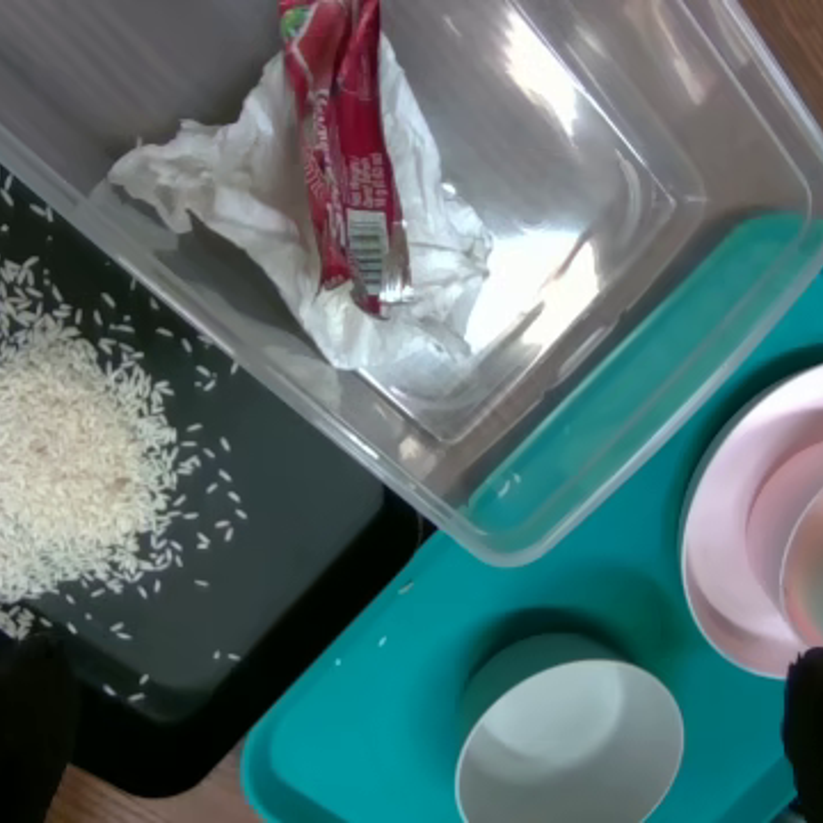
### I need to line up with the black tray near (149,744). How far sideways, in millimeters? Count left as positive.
138

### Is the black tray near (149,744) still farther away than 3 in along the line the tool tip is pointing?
Yes

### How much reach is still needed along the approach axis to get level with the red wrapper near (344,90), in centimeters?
22.1

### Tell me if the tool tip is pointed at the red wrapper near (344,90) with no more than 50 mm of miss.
No

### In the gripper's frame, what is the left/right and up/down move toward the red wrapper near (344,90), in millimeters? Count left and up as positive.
(33, 59)

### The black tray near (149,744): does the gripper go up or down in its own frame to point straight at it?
down

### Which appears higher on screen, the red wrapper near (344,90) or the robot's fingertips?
The red wrapper near (344,90)

